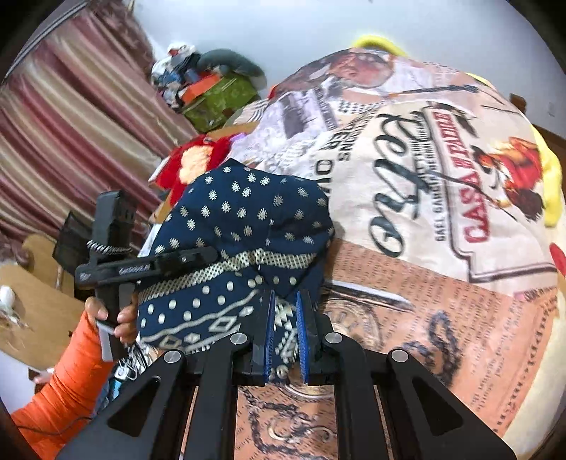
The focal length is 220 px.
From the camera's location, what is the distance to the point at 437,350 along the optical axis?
0.159 m

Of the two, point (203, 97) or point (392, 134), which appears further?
point (203, 97)

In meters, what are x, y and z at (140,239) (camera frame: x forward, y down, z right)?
(1.537, 0.002, -1.214)

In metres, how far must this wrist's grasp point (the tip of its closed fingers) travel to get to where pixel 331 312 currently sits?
0.149

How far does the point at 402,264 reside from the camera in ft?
0.761

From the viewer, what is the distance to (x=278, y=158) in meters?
0.436

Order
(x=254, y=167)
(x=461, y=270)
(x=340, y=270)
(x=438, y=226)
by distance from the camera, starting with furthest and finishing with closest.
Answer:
1. (x=254, y=167)
2. (x=340, y=270)
3. (x=438, y=226)
4. (x=461, y=270)

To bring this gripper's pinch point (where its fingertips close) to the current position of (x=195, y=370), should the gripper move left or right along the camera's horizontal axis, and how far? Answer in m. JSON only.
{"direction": "left", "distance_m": 0.033}

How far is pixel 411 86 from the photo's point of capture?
1.219ft

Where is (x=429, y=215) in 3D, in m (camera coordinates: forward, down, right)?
(0.231, -0.029, 0.182)

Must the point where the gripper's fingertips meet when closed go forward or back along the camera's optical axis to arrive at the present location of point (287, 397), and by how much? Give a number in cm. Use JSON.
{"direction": "forward", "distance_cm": 5.9}

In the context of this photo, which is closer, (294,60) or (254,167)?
(254,167)

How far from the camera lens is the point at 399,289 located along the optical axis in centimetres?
22.0

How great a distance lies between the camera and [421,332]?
18.0 centimetres

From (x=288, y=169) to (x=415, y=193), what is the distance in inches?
9.75

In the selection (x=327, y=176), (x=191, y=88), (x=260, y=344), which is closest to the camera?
(x=260, y=344)

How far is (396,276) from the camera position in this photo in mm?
230

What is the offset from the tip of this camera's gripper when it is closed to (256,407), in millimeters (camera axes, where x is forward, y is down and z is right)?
(53, 148, -32)

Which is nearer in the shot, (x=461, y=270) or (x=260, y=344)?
(x=260, y=344)

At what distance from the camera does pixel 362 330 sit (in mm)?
220

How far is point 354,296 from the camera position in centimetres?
25.0

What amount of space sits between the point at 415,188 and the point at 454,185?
0.188 feet

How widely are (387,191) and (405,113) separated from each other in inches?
7.31

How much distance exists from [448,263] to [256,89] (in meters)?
1.890

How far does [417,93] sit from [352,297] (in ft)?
1.582

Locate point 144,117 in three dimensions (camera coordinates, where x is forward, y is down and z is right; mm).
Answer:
(1292, -991, -1156)

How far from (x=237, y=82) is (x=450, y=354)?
1851 millimetres
